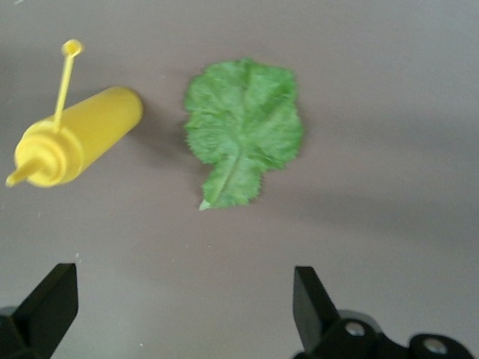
The scene depth at the leaf seen at x=244, y=127 is 14.4 inches.
The scene depth at the bottle seen at x=60, y=145 is 9.8 inches.
The sideways and vertical offset from the gripper's axis to the bottle seen at x=60, y=145 is 3.6 inches to the left and 1.8 inches up.
The left-right offset of the leaf seen at x=244, y=127 with respect to the end effector is 1.7 inches to the right.
